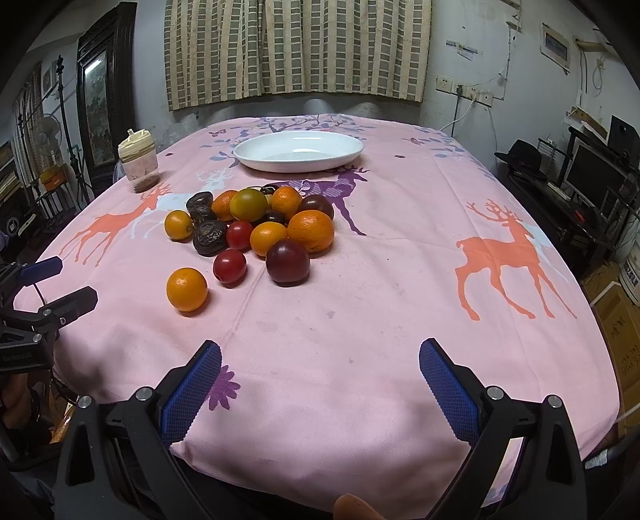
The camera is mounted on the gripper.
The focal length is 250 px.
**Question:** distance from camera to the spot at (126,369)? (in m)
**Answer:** Roughly 0.137 m.

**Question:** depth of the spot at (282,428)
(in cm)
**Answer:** That's 11.7 cm.

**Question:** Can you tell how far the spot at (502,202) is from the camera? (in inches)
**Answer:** That's 13.3 in.

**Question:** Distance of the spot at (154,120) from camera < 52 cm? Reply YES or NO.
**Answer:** NO

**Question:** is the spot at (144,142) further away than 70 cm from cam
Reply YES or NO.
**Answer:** NO

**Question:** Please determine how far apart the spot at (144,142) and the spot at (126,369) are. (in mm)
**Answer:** Roughly 436 mm.

